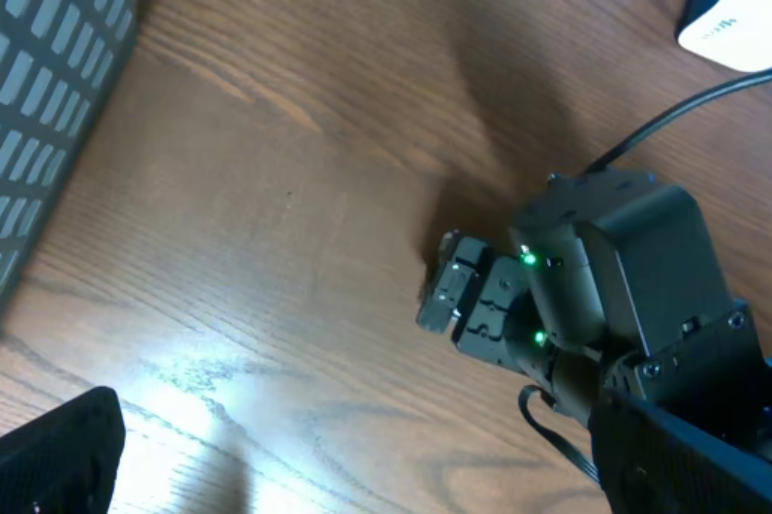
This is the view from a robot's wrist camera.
- What left-right and up-down translation of the end effector aligns it with the grey slatted basket at (0, 50), leaving depth alone (mm)? No need to be exact.
- Left: 154mm / up: 56mm.
- How far in front of the end effector tip, along its axis, is the grey slatted basket at (0, 50) (mm)? No need to be exact.
- 156mm.
